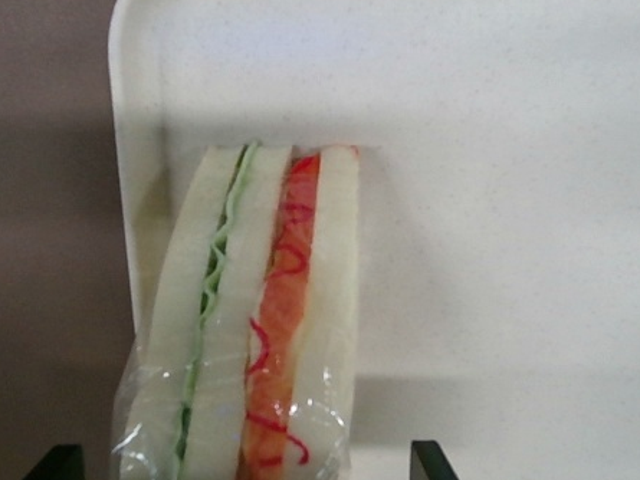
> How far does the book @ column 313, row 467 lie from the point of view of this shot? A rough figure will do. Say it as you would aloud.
Can't see any book
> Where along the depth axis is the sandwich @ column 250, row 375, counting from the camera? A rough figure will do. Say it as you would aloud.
One hundred twenty millimetres
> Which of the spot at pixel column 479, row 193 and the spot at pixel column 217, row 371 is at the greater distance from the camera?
The spot at pixel column 479, row 193
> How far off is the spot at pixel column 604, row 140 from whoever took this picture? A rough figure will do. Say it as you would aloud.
One hundred sixty-three millimetres
